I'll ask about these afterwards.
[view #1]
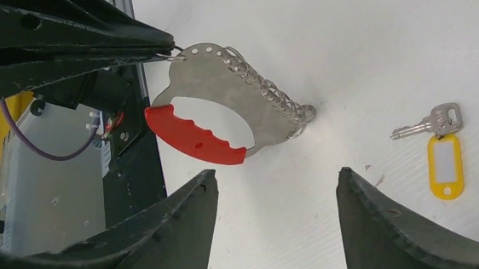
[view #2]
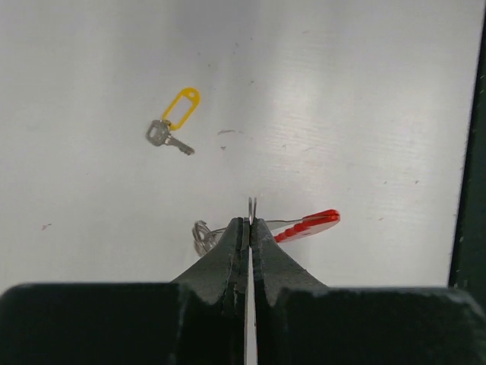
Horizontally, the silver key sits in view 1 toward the right.
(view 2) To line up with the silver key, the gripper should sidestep left.
